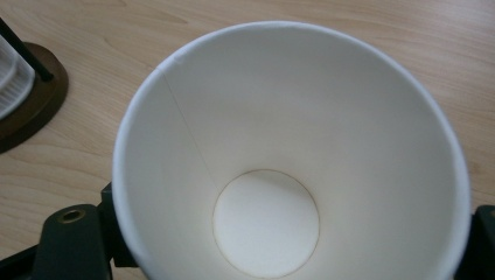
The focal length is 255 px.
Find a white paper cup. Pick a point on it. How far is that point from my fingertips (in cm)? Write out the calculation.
Where the fingertips would meet: at (267, 154), depth ≈ 11.2 cm
White paper cup: at (292, 157), depth ≈ 12.4 cm
Forward = object depth - fingertip depth = 12.4 - 11.2 = 1.2 cm
Right of the fingertips ≈ 1.3 cm
Down from the fingertips ≈ 0.2 cm
Straight-line distance = sqrt(forward^2 + right^2 + down^2) = sqrt(1.2^2 + 1.3^2 + 0.2^2) = 1.8 cm
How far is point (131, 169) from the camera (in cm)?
6.5
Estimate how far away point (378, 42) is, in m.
0.23
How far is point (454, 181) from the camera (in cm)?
6.2
